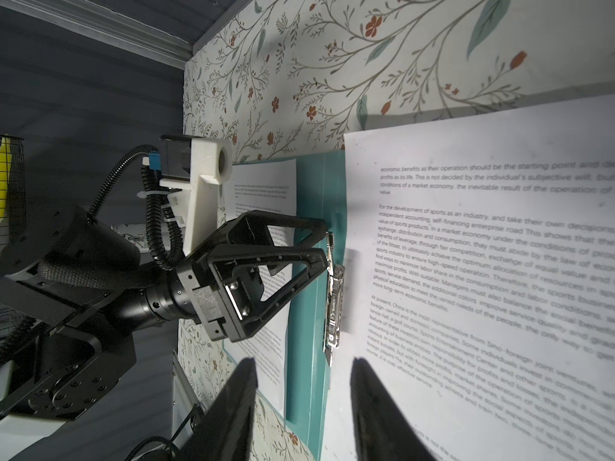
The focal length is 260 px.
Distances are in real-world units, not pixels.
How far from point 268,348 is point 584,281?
320 millimetres

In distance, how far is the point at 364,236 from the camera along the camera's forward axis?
22.7cm

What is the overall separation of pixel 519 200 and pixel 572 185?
0.071ft

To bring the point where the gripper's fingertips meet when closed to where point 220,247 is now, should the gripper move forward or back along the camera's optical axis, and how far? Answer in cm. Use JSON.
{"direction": "forward", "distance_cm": 8.9}

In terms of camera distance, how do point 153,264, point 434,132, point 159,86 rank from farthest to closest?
point 159,86, point 153,264, point 434,132

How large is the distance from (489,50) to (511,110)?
0.040 meters

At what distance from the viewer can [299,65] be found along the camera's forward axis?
0.945 feet

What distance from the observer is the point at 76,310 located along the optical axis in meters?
0.195

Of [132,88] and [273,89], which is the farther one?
[132,88]

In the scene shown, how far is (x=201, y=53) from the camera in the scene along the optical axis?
1.665 ft

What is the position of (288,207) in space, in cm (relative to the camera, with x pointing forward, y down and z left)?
(31.2, -2.6, 2.4)

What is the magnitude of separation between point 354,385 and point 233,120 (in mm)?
415

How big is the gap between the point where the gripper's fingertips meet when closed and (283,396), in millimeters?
272

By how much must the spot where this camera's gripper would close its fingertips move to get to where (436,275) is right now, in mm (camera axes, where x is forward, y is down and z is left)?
(88, -19, -93)

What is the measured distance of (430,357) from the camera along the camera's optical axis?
188 mm

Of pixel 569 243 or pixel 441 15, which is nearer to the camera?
pixel 569 243

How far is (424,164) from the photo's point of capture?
0.183 metres

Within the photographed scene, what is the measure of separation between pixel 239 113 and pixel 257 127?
65 mm

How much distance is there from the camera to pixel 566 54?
0.133 meters

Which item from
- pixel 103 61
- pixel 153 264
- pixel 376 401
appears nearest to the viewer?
pixel 376 401

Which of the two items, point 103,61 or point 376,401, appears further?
point 103,61

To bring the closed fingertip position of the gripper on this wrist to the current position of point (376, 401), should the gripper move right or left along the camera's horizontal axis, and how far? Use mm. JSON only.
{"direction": "right", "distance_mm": 22}

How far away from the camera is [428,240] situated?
187 millimetres

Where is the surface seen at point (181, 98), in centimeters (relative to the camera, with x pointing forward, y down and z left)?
(64.2, -31.1, 31.8)

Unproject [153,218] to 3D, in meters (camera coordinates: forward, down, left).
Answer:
(0.203, -0.009, 0.122)

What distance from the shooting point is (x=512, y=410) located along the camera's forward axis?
0.154 meters
